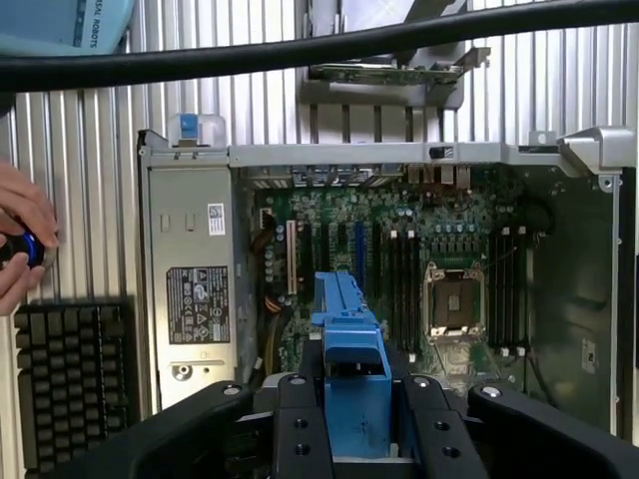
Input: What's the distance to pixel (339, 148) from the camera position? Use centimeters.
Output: around 32 cm
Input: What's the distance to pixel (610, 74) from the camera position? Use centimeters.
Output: around 50 cm
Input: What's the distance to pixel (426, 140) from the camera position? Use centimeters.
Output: around 49 cm
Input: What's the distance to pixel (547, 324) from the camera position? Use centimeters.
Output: around 45 cm
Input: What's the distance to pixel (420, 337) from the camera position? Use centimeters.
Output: around 48 cm
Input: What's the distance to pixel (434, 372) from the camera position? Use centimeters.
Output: around 49 cm
